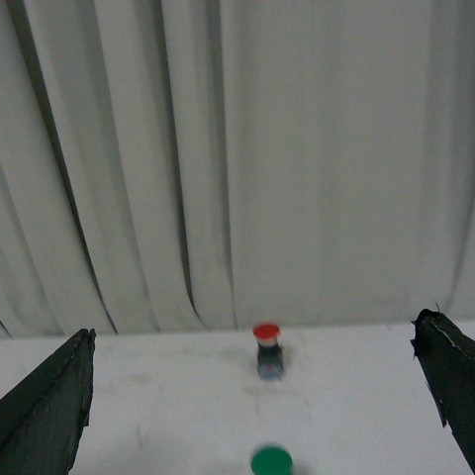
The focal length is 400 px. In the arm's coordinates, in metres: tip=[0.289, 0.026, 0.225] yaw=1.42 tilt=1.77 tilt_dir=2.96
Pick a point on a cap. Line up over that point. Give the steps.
Cap: pixel (272, 460)
Where the gripper would land: below the picture
Gap right in the picture ≈ 0.019 m
Gap up in the picture ≈ 0.175 m
Picture right, in the arm's axes = (cos(yaw), sin(yaw)) = (cos(1.42), sin(1.42)) = (0.150, 0.989)
Picture up, in the arm's axes = (-sin(yaw), cos(yaw)) = (-0.989, 0.150)
Move = gap right × picture right + gap up × picture up = 0.019 × (0.150, 0.989) + 0.175 × (-0.989, 0.150) = (-0.170, 0.045) m
Goal = tip + move = (0.289, 0.026) + (-0.170, 0.045) = (0.119, 0.071) m
Distance to move = √((-0.170)² + 0.045²) = 0.176 m
Lined up before the move (within 0.02 m)? 0.176 ≥ 0.02, so no
